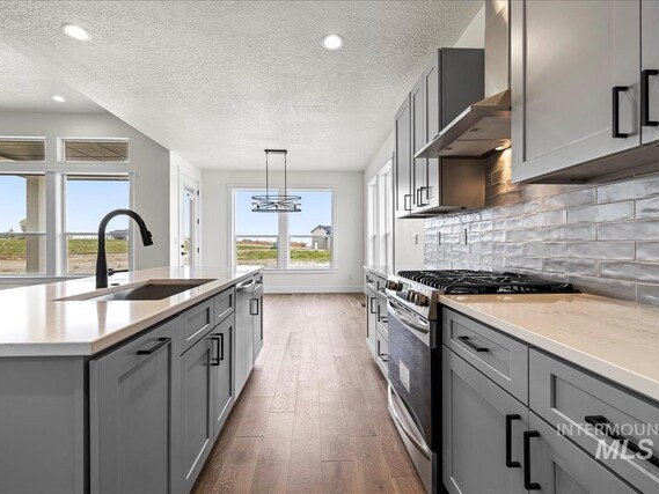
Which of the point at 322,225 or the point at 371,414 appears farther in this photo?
the point at 322,225

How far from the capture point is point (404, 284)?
193cm

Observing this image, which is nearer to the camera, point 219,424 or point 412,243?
point 219,424

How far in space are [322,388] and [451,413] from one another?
1535mm

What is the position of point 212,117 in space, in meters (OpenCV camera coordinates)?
(-1.47, -1.63, 4.67)

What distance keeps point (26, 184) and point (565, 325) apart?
297 inches

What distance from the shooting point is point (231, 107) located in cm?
431

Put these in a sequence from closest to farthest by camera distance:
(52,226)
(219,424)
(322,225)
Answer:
(219,424) → (52,226) → (322,225)

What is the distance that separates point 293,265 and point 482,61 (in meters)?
6.42

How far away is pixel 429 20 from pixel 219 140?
3.92 m

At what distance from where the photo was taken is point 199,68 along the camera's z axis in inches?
132

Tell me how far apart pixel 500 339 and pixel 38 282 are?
713 cm

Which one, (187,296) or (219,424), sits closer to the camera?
(187,296)

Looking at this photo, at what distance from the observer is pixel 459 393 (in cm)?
137

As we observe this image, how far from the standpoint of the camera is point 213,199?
797 centimetres

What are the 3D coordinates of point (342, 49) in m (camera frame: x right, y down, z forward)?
(0.10, -1.59, 3.00)

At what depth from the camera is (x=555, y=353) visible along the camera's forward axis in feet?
2.64

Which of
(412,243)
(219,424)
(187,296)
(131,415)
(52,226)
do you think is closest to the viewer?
(131,415)

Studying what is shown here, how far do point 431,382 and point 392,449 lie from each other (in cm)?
73

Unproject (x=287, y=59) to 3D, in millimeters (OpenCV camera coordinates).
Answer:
(-357, -1605, 3189)

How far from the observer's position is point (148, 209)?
237 inches

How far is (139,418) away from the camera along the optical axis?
1079mm

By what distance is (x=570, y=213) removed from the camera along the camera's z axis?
1615 millimetres
